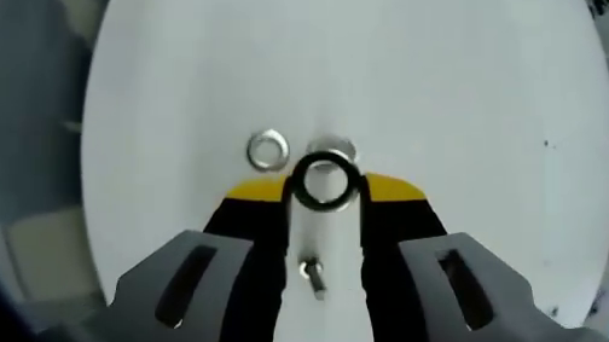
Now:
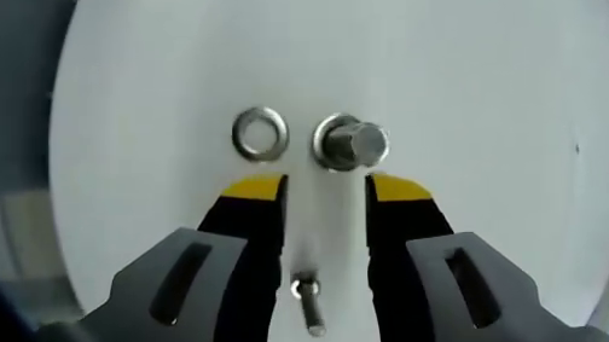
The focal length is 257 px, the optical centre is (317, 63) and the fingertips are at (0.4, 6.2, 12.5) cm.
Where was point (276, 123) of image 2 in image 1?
[279, 143]
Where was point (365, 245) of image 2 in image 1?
[359, 245]
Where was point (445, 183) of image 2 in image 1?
[437, 182]
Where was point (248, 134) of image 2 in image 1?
[259, 152]
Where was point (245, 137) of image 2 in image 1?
[257, 154]
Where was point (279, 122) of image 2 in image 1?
[282, 142]
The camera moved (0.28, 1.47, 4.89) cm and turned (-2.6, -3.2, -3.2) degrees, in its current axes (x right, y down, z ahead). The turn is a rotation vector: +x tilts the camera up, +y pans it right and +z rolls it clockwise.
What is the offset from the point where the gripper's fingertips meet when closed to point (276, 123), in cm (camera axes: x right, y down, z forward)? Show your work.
Match in image 1: (279, 143)
Lens distortion: too large to triangulate
Depth ≈ 15.9 cm
Right of the camera ≈ -2.7 cm
Down from the camera ≈ 3.9 cm
From the fingertips = (right, down, depth) - fingertips = (-2.7, 3.9, 15.9) - (0.4, 6.2, 12.5) = (-3.1, -2.3, 3.4) cm
Is that point where the fingertips would close? no
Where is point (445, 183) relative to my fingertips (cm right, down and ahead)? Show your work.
Match in image 1: (437, 182)
Lens distortion: too large to triangulate
Depth ≈ 16.2 cm
Right of the camera ≈ 9.7 cm
Down from the camera ≈ 9.1 cm
From the fingertips = (right, down, depth) - fingertips = (9.7, 9.1, 16.2) - (0.4, 6.2, 12.5) = (9.3, 2.9, 3.7) cm
Is that point where the fingertips would close? no
